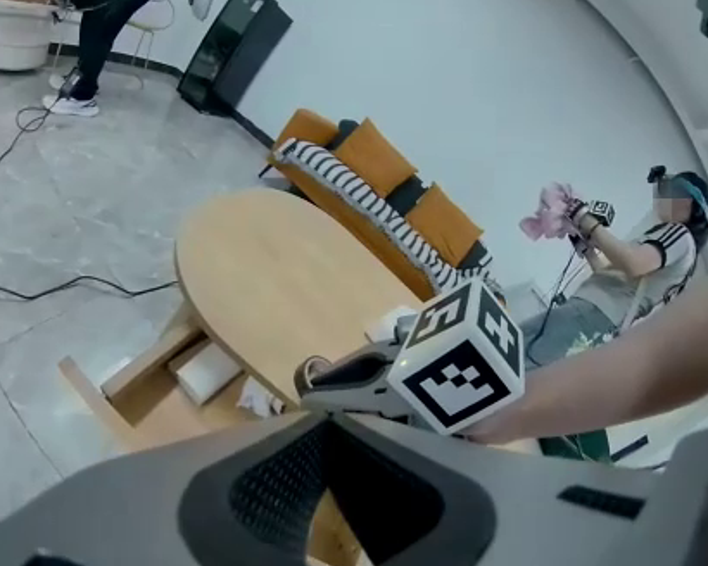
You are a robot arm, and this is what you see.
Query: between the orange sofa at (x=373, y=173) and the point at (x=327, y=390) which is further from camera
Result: orange sofa at (x=373, y=173)
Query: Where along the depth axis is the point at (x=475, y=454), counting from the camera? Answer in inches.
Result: 2.9
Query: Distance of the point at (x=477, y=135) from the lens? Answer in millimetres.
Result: 1685
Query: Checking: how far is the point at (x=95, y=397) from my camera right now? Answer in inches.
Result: 5.7
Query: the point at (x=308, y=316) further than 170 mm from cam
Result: yes
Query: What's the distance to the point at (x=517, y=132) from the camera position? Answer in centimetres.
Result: 160.2
